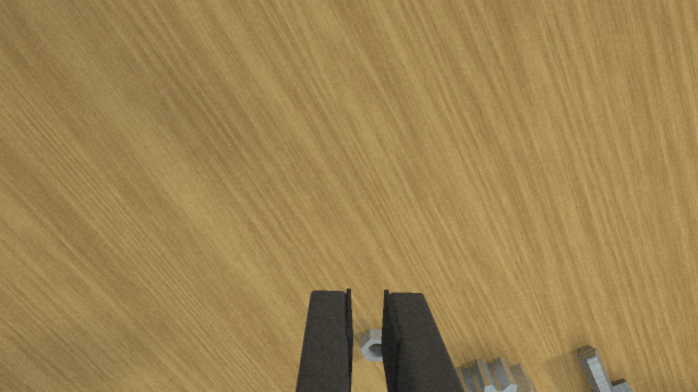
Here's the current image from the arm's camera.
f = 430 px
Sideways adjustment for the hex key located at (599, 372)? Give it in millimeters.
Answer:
right by 110 mm
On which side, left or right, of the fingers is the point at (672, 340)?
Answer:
right
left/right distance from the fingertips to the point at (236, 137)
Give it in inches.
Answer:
left by 1.8 in
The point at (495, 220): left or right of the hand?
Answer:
right
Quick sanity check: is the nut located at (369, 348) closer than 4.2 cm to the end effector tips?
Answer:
no
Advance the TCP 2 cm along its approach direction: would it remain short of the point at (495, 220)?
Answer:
yes
